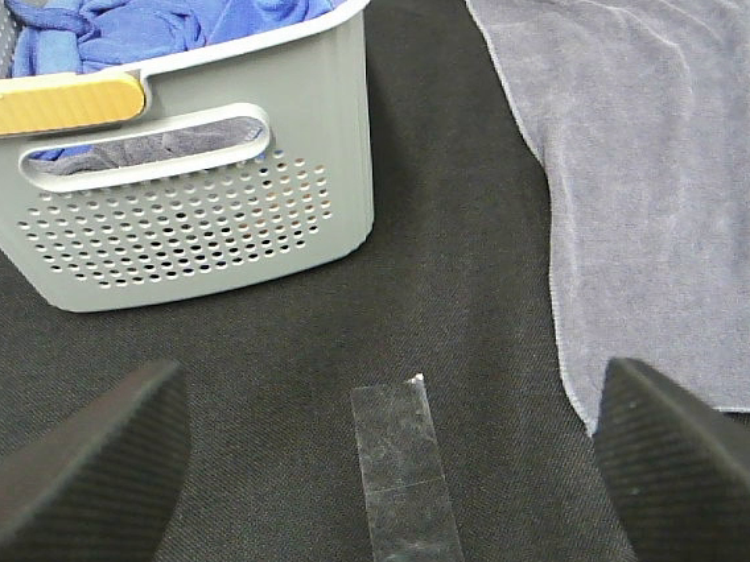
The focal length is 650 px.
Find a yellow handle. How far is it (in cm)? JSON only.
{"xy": [65, 99], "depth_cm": 28.9}
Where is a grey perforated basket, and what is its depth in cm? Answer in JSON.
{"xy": [276, 205], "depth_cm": 38.9}
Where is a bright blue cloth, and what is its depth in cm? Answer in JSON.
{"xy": [108, 23], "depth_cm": 51.3}
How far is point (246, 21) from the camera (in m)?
0.514
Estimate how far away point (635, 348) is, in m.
0.393
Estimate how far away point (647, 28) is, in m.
0.586
